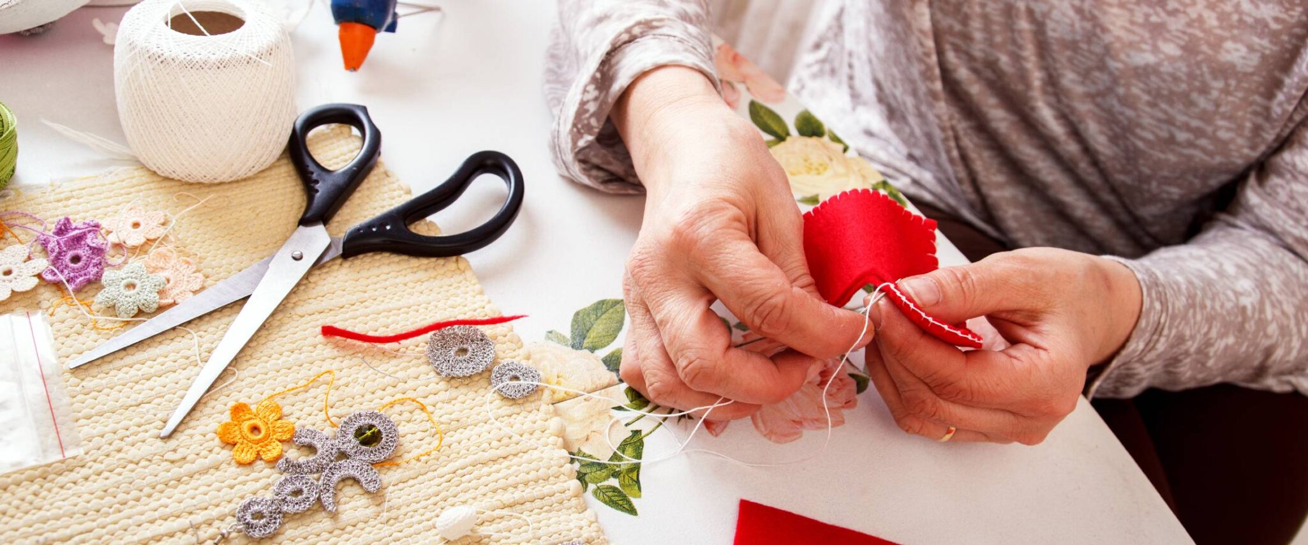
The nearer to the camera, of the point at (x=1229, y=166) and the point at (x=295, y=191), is the point at (x=295, y=191).
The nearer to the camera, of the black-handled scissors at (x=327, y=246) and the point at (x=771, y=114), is the black-handled scissors at (x=327, y=246).
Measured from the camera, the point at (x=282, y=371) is 396 millimeters away.
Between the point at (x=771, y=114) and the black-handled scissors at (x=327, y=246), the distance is 235 millimeters.
